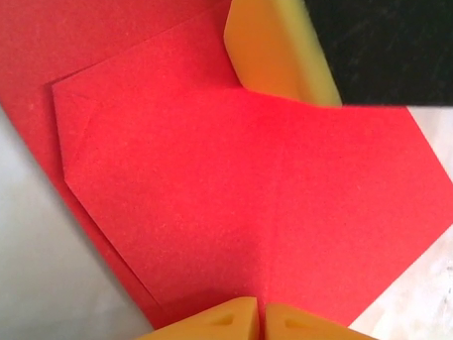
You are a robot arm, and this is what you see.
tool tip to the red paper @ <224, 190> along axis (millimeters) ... 17
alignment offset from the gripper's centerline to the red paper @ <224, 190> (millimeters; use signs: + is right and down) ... (-9, -27)
